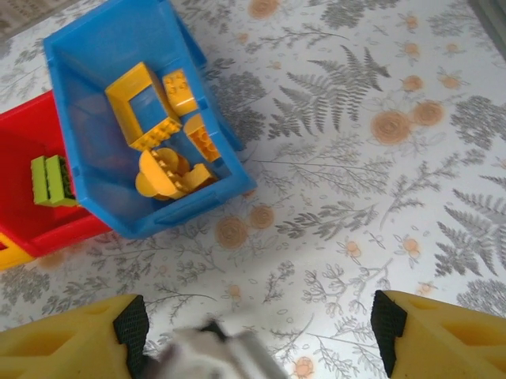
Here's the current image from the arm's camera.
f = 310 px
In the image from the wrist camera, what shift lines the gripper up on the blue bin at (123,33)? 15.5 cm to the left, then 8.6 cm up
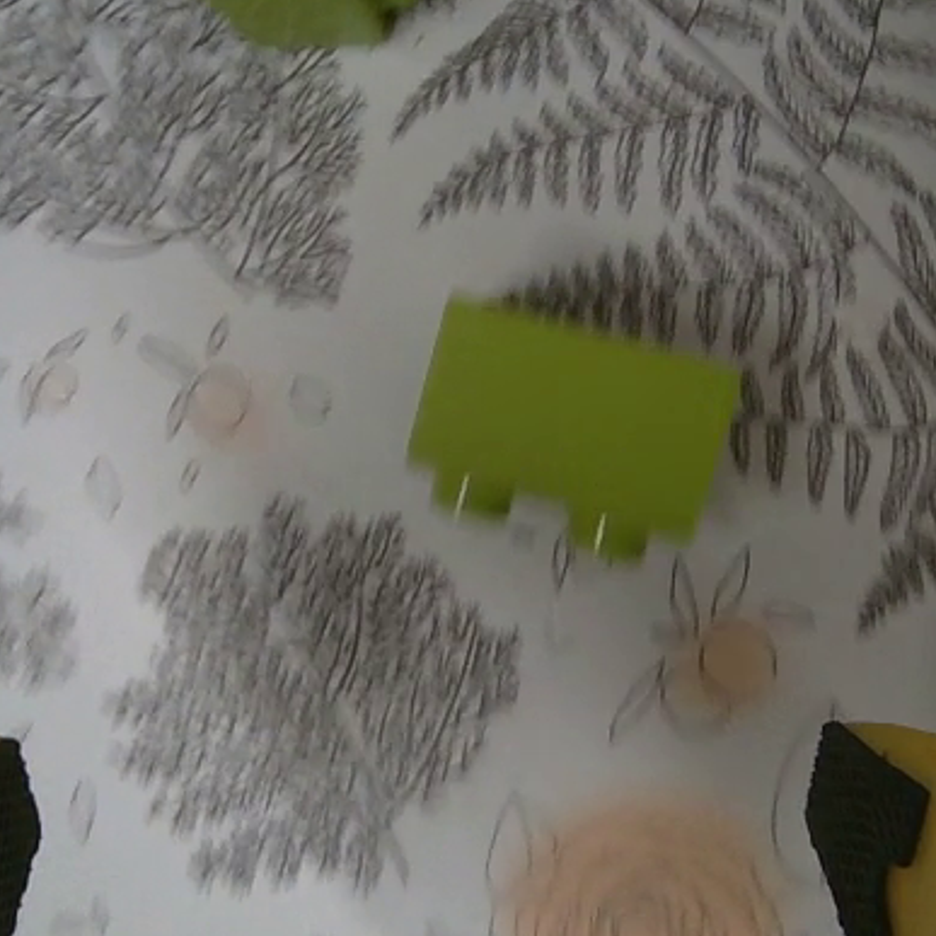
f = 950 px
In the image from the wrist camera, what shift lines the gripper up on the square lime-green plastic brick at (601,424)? 1.9 cm to the right, then 2.9 cm up
